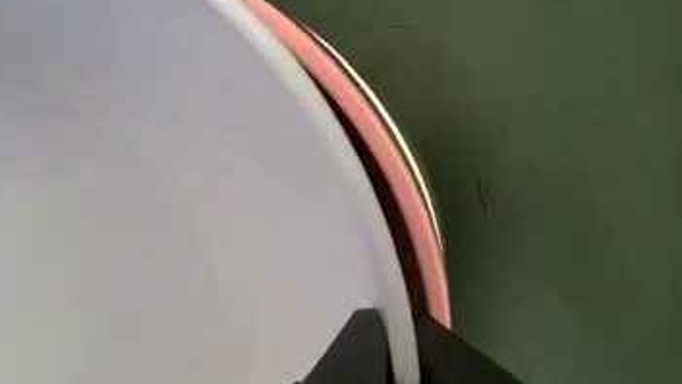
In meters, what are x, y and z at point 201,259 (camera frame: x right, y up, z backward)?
(-0.029, -0.014, -0.127)

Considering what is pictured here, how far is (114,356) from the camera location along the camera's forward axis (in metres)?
0.132

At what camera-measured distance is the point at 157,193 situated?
0.126 metres

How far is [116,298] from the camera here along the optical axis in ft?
0.429

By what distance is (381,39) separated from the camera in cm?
22.2

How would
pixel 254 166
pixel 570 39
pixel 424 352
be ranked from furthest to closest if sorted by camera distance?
pixel 570 39
pixel 254 166
pixel 424 352

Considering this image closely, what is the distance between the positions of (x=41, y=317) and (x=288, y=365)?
56mm

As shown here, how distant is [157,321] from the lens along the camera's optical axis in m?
0.130

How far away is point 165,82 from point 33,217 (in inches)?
1.78

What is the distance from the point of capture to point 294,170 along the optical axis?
0.109 m

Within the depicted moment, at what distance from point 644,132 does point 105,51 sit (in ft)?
0.569

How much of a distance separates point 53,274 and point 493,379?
97mm

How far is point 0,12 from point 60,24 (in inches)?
0.48

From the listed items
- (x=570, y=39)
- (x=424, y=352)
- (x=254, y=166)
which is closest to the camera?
(x=424, y=352)

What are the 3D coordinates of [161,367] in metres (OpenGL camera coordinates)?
(-0.038, -0.038, -0.131)

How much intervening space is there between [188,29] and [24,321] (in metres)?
0.075

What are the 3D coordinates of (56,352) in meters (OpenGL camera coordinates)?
(-0.062, -0.035, -0.132)

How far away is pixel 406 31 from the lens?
220 millimetres

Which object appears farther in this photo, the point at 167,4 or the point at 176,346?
the point at 176,346

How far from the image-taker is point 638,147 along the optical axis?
21.2 cm

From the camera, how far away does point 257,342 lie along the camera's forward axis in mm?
125

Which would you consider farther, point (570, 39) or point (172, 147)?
point (570, 39)
